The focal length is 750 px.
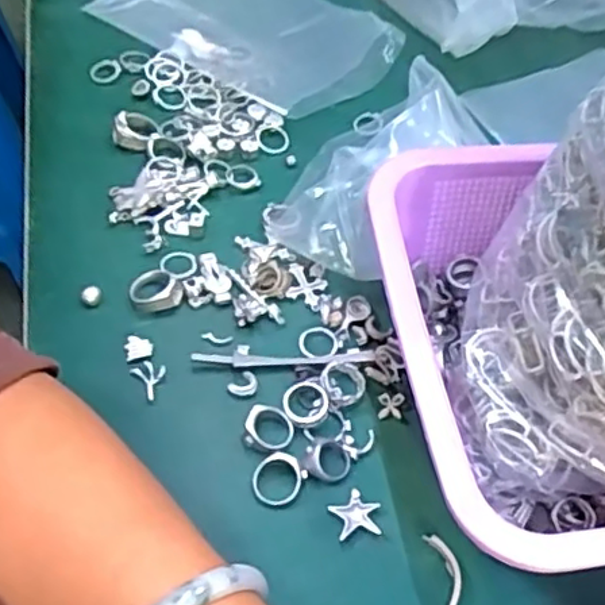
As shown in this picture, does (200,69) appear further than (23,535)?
Yes

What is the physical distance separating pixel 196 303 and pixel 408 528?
167 mm

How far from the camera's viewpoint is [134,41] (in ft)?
1.756

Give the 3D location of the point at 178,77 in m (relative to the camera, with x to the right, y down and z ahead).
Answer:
(-0.080, -0.147, 0.520)

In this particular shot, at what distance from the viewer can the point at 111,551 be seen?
0.261 metres

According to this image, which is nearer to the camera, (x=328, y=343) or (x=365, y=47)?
(x=328, y=343)

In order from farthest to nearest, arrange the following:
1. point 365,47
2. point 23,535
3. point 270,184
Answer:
point 365,47 → point 270,184 → point 23,535

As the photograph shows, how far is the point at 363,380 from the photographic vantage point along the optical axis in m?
0.391

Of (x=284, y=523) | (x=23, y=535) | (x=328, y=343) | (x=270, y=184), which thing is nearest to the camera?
(x=23, y=535)

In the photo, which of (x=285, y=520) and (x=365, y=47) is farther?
(x=365, y=47)

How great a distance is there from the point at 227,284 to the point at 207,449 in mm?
100

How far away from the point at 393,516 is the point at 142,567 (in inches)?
5.23

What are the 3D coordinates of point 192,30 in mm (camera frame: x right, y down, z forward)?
(-74, -185, 542)

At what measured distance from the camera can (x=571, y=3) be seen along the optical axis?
1.809ft

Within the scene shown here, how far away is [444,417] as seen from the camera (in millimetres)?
305

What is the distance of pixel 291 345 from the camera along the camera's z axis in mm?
403

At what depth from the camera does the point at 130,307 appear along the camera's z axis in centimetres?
40.9

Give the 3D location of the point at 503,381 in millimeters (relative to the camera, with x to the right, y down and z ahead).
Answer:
(87, 35, 318)

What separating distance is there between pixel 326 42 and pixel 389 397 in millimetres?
290

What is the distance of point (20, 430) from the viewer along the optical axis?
284 millimetres

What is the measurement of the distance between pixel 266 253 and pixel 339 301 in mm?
51

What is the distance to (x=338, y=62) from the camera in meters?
0.534

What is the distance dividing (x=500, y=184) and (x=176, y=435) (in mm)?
212
